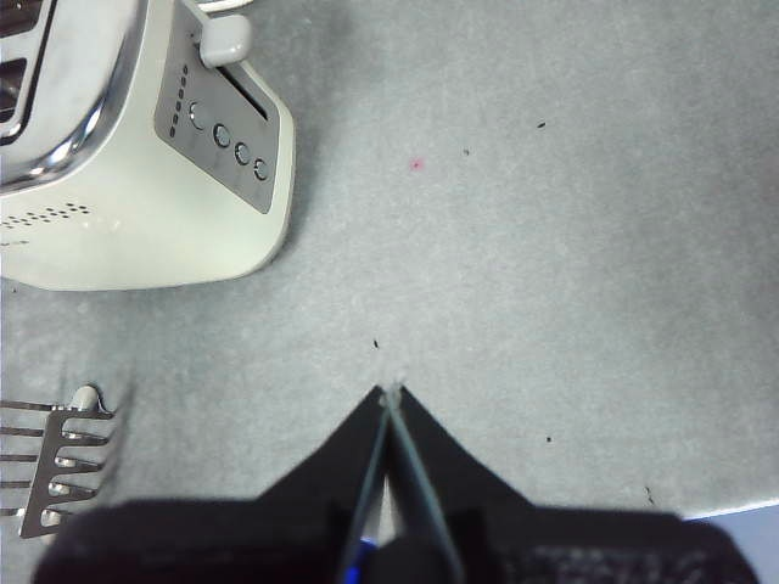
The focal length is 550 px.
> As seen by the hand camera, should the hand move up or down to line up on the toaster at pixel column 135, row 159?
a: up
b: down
a
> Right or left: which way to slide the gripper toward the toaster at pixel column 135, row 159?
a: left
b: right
a
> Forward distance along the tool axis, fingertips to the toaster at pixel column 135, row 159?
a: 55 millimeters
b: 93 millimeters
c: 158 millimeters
c
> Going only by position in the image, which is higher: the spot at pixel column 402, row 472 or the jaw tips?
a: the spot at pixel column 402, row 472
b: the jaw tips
b
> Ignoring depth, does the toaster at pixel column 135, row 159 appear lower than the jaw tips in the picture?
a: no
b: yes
a
